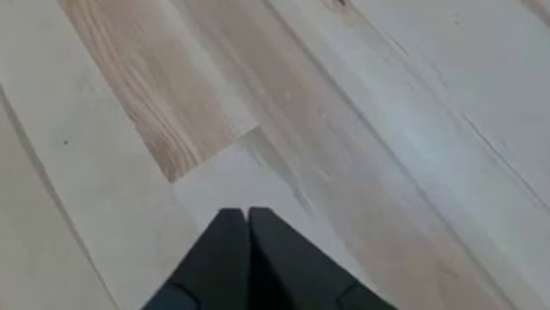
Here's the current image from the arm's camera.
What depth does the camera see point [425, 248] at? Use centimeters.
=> 21.9 centimeters
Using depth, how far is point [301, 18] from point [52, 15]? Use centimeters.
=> 11.6 centimeters
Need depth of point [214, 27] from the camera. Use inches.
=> 9.8 inches
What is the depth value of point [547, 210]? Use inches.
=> 8.6 inches
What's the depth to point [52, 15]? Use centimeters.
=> 25.8 centimeters
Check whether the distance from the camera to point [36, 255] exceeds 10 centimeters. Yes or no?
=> yes
